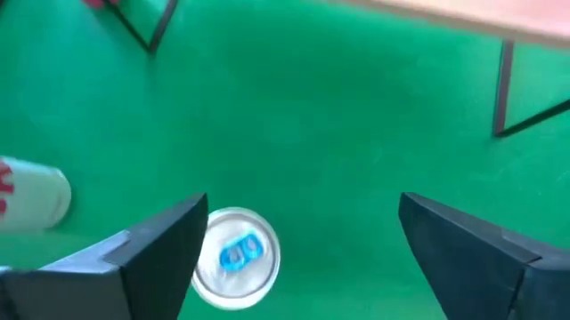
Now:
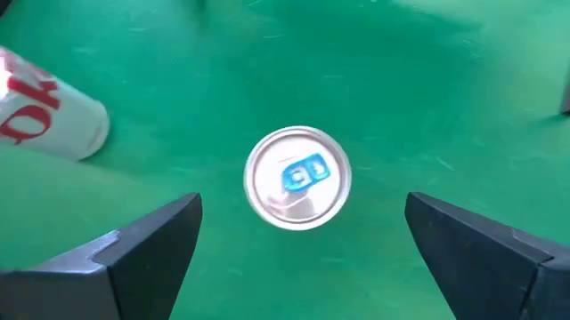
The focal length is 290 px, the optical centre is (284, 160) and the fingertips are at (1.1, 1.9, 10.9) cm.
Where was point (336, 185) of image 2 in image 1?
[268, 260]
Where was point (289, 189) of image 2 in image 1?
[226, 269]
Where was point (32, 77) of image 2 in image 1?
out of view
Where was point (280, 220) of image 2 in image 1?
[221, 297]
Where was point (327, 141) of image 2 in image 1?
[258, 221]
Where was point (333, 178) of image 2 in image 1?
[265, 255]
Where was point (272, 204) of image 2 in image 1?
[214, 283]
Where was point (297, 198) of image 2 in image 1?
[235, 276]
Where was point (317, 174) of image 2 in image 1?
[250, 253]
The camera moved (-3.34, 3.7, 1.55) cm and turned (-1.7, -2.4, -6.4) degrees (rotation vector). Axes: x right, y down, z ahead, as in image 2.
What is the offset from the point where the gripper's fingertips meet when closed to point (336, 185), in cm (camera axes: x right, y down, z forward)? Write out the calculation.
Same point in image 1: (268, 260)
Lens distortion: small
With the camera's turn undone = (268, 260) rotated by (1.7, 2.4, 6.4) degrees = (270, 249)
Parallax in x = 270 − 336 = -66 px
Pixels from centre = 270 − 284 = -14 px
Depth = (focal length × move right − pixels from centre × move ahead) / parallax = (290 × (-3.34) − (-14) × 1.55) / (-66) = (-968.6 − (-21.7)) / (-66) = -946.9 / (-66) = 14.3 cm
Right of the camera = (x − centre x) × depth / focal length = (336 − 284) × 14.3 / 290 = 2.6 cm
Down from the camera = (y − centre y) × depth / focal length = (185 − 160) × 14.3 / 290 = 1.2 cm
From the fingertips = (right, down, depth) − fingertips = (2.6, 1.2, 14.3) − (1.1, 1.9, 10.9) = (1.5, -0.7, 3.4) cm
Between the fingers? no
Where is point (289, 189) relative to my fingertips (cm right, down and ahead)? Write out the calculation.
Same point in image 1: (226, 269)
Lens distortion: small
With the camera's turn undone = (226, 269) rotated by (1.7, 2.4, 6.4) degrees = (228, 252)
Parallax in y = 252 − 189 = 63 px
Pixels from centre = 252 − 160 = 92 px
Depth = (focal length × move down − pixels from centre × move ahead) / parallax = (290 × 3.7 − 92 × 1.55) / 63 = (1073 − 142.6) / 63 = 930.4 / 63 = 14.8 cm
Right of the camera = (x − centre x) × depth / focal length = (289 − 284) × 14.8 / 290 = 0.3 cm
Down from the camera = (y − centre y) × depth / focal length = (189 − 160) × 14.8 / 290 = 1.5 cm
From the fingertips = (right, down, depth) − fingertips = (0.3, 1.5, 14.8) − (1.1, 1.9, 10.9) = (-0.8, -0.4, 3.9) cm
Between the fingers? no
